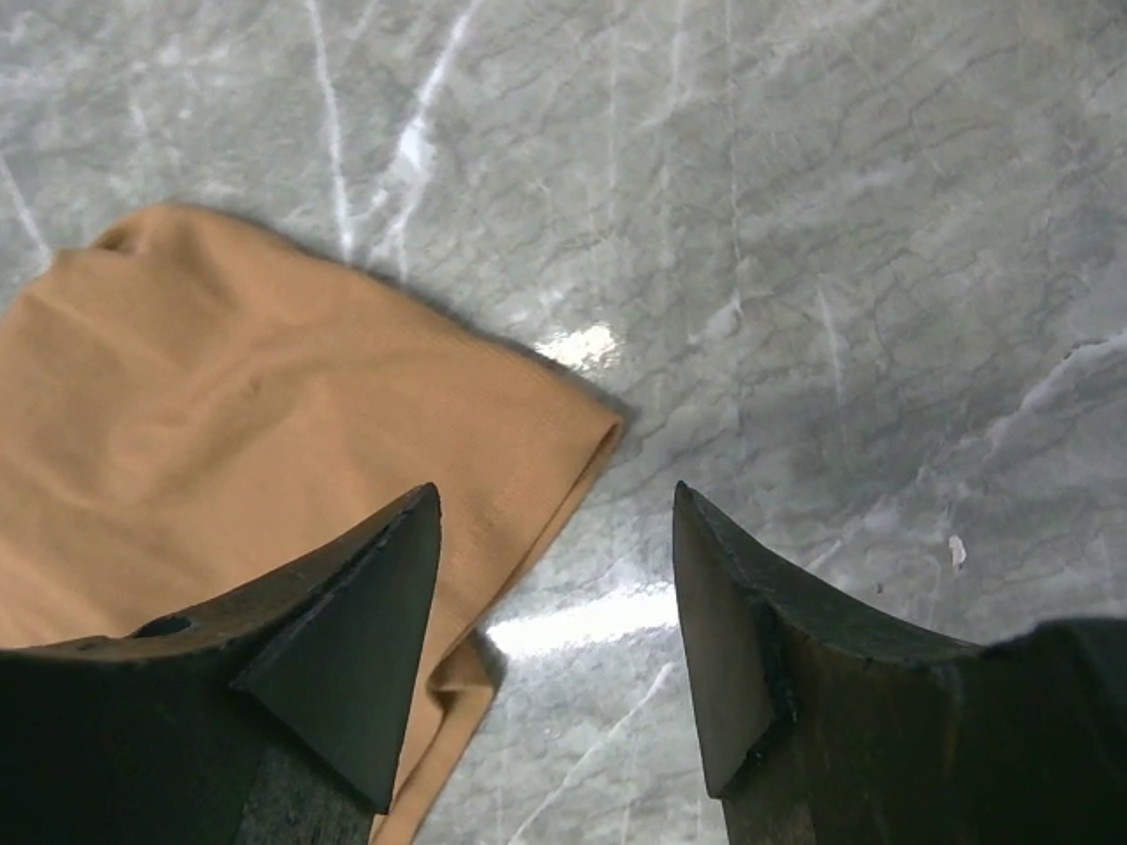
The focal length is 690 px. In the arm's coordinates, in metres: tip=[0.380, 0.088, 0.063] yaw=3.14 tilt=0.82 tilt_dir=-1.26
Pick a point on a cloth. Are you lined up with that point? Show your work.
Cloth: at (217, 395)
Spot straight below the gripper: (617, 465)
Gap right in the picture ≈ -0.135 m
Gap up in the picture ≈ 0.018 m
Picture right, in the arm's axes = (cos(yaw), sin(yaw)) = (cos(3.14), sin(3.14)) = (-1.000, 0.002)
Picture up, in the arm's axes = (-sin(yaw), cos(yaw)) = (-0.002, -1.000)
Move = gap right * picture right + gap up * picture up = -0.135 * (-1.000, 0.002) + 0.018 * (-0.002, -1.000) = (0.135, -0.018) m
Target = tip + move = (0.380, 0.088) + (0.135, -0.018) = (0.515, 0.070) m
Distance to move = sqrt(0.135^2 + (-0.018)^2) = 0.136 m
Lined up (within 0.02 m)? 0.136 >= 0.02, so no
